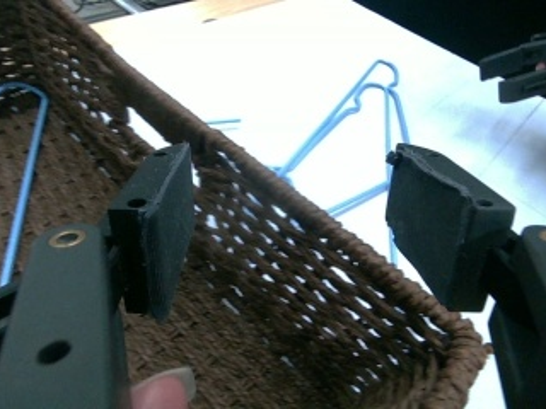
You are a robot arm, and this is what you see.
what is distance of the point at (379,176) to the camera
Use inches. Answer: That's 14.2 inches.
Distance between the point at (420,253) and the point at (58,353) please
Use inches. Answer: Best guess: 3.3 inches.
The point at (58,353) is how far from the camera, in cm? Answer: The depth is 5.3 centimetres.
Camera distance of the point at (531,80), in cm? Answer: Close to 35.2 centimetres.
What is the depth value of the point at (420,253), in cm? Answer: Maybe 9.9 centimetres.
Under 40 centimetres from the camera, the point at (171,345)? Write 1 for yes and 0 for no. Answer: 1
